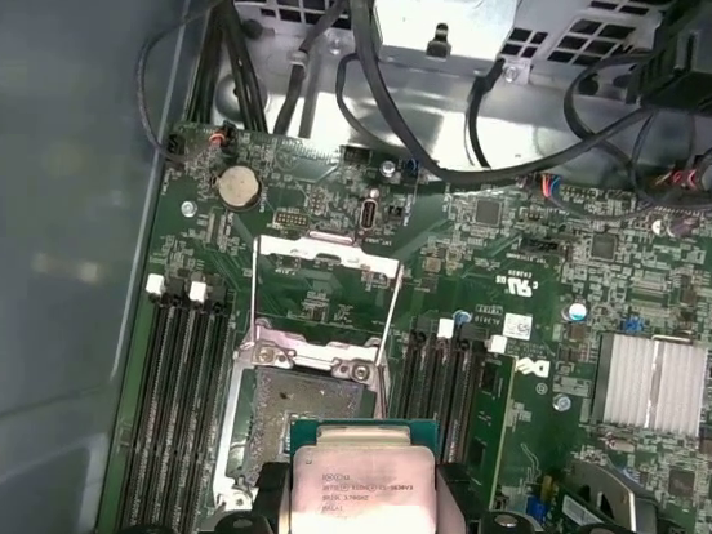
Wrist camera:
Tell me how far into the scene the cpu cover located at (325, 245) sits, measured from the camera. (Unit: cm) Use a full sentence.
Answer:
From where the picture was taken, the cpu cover located at (325, 245) is about 25.2 centimeters away.
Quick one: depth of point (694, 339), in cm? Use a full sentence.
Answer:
From the viewpoint of this photo, point (694, 339) is 25.0 centimeters away.
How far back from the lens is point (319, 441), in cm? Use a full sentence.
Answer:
The distance between the camera and point (319, 441) comes out to 15.4 centimeters.
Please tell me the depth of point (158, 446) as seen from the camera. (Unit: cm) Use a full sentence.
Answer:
The distance between the camera and point (158, 446) comes out to 23.7 centimeters.
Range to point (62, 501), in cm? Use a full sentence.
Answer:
From the lens, point (62, 501) is about 21.1 centimeters away.
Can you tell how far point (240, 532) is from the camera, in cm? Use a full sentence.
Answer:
From the lens, point (240, 532) is about 10.1 centimeters away.
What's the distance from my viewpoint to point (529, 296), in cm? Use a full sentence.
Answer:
Point (529, 296) sits 25.1 centimeters from the camera.
